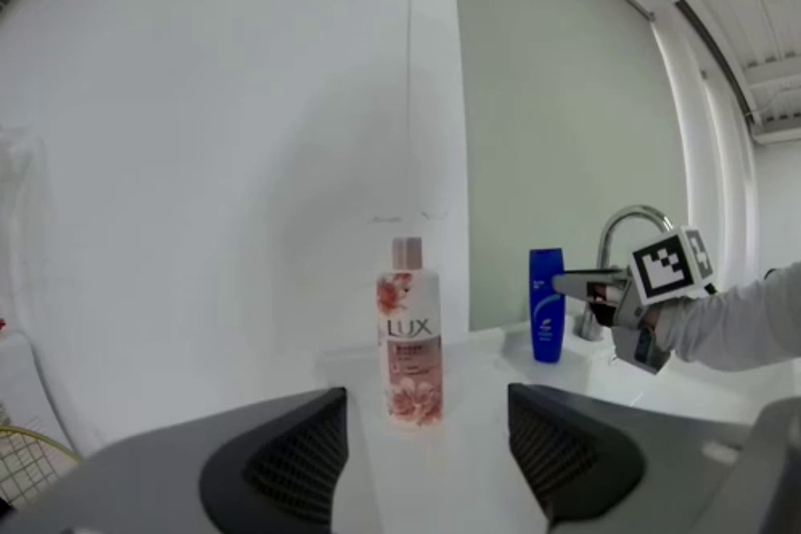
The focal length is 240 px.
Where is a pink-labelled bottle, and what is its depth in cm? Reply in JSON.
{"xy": [409, 335], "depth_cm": 24.1}
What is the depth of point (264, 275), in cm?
30.7
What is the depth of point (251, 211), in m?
0.293
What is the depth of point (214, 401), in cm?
29.5
